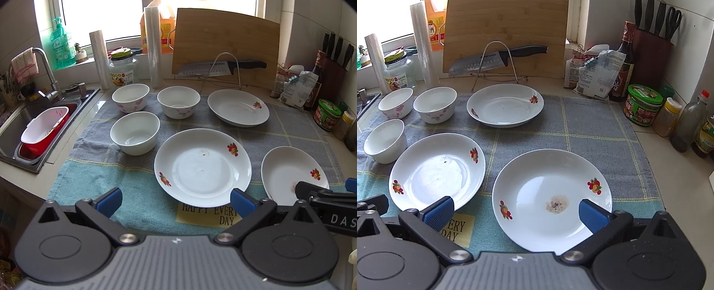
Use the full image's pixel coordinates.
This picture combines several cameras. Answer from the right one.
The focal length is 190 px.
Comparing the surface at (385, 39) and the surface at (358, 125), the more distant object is the surface at (385, 39).
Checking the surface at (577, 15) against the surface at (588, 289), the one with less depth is the surface at (588, 289).
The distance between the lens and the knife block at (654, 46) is forty-two centimetres.
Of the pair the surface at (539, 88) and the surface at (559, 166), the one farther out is the surface at (539, 88).
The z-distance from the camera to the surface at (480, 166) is thirty-one centimetres.
